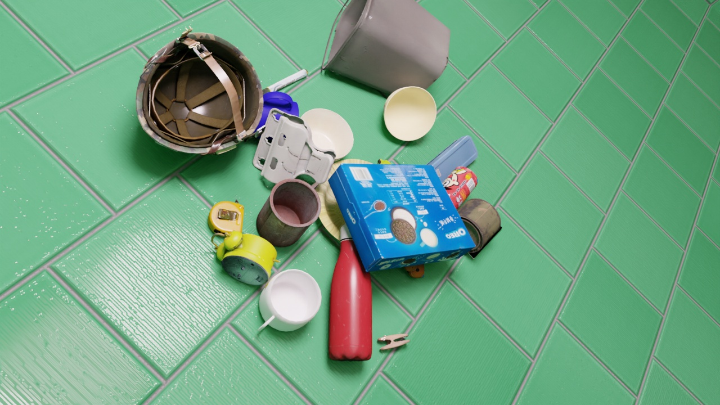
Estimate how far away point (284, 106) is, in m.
0.94
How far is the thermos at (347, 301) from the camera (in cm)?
89.9
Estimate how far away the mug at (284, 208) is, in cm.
91.4
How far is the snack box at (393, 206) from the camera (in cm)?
95.5
